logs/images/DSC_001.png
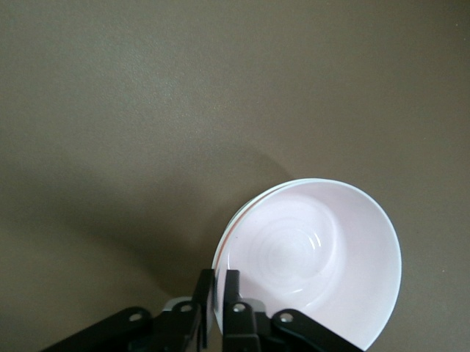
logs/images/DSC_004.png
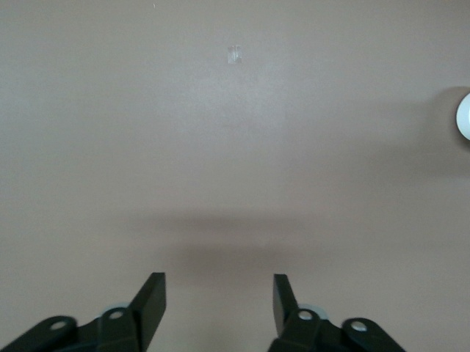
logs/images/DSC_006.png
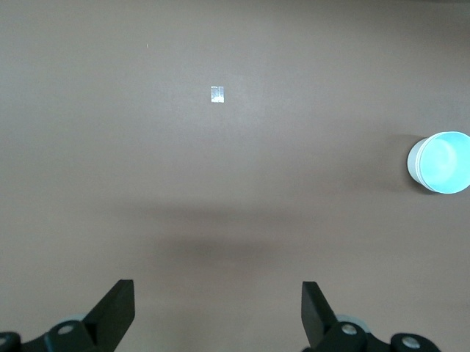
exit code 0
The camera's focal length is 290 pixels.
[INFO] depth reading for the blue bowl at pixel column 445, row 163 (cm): 57.0
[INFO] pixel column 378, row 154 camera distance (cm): 58.4
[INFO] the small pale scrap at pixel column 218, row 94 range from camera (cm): 55.5
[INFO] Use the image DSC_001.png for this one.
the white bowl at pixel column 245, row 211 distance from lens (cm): 17.8
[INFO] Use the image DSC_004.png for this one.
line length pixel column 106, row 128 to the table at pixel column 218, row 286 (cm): 36.0
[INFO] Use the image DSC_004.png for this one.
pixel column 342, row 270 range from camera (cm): 54.5
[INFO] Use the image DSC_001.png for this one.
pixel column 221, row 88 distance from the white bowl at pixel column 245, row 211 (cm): 8.7
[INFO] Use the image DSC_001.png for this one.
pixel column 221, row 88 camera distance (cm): 19.6
